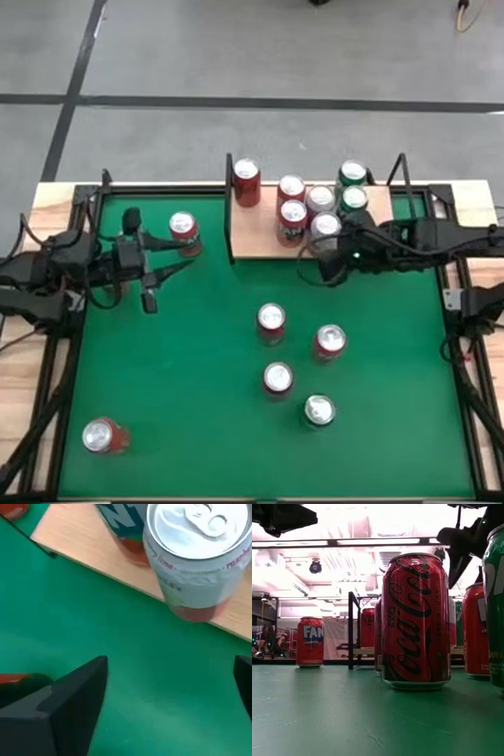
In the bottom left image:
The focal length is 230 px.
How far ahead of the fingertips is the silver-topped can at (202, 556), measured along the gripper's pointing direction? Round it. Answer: 0.02 metres
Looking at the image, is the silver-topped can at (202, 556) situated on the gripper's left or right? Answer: Right
